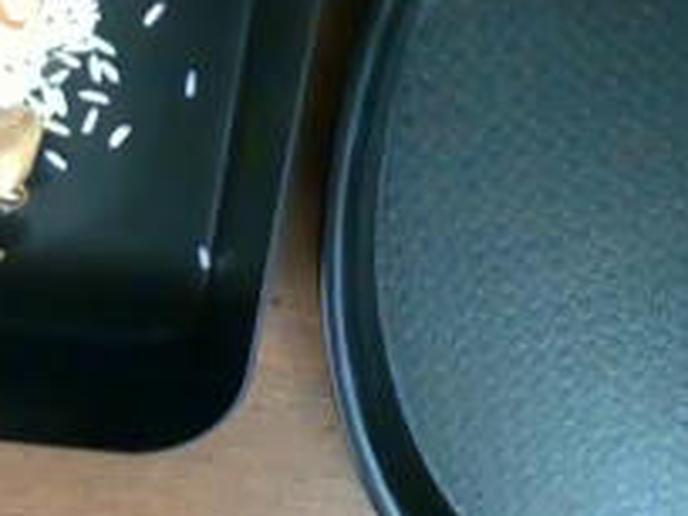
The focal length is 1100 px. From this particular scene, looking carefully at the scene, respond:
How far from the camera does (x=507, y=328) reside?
292mm

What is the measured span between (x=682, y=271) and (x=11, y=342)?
6.91 inches

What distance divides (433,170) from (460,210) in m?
0.013

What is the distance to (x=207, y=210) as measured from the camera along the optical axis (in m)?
0.269

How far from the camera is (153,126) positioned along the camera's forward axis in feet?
0.850

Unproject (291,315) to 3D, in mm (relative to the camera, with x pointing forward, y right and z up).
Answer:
(287, -14, -15)

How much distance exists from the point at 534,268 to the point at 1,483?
0.154m

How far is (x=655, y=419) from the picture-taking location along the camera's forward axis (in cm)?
31.0

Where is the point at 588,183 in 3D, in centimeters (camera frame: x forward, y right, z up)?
(28.0, 6.2, 1.9)

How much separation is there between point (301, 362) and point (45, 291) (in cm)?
6.9

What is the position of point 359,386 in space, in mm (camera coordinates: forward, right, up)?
(275, 4, -32)

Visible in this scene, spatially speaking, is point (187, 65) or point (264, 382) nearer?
point (187, 65)

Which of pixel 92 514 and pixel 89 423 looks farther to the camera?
pixel 92 514

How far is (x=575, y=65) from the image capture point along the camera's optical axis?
267mm

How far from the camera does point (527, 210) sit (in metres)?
0.280

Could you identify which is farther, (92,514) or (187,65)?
(92,514)

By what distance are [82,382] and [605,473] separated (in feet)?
0.495

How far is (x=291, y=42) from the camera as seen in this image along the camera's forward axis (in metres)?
0.232

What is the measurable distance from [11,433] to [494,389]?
0.418 ft

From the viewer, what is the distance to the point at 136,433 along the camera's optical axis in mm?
250

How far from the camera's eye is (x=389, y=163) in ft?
0.875
